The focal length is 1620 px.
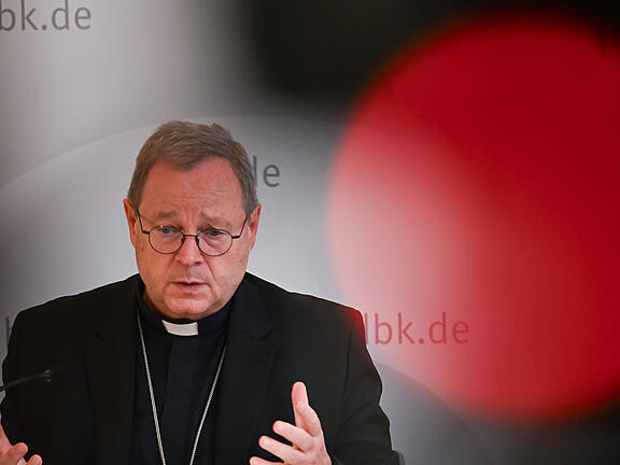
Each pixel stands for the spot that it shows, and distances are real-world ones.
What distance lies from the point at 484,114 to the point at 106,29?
4.14 feet

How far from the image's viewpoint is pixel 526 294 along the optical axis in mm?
5321

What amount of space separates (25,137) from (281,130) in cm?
82

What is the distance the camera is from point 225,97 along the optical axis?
5210mm

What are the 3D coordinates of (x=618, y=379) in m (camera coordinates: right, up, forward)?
(1.03, -0.49, 5.37)

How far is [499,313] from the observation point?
17.4 feet

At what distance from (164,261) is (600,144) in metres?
1.65

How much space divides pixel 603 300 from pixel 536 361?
0.30 metres

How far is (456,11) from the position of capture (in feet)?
17.3

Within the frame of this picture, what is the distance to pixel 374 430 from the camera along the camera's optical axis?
469cm

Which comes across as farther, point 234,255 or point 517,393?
point 517,393

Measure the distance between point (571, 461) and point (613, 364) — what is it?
1.15 ft

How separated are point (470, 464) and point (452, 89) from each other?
48.8 inches

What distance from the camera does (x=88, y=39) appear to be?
17.1ft

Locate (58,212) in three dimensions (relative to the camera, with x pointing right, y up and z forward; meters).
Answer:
(-0.81, 0.06, 5.19)

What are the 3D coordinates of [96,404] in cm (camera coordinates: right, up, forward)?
(-60, -48, 457)

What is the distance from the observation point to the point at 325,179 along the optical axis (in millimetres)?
5258

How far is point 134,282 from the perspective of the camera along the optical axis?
4889mm

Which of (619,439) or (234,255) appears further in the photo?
(619,439)

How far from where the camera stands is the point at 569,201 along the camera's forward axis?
5335mm
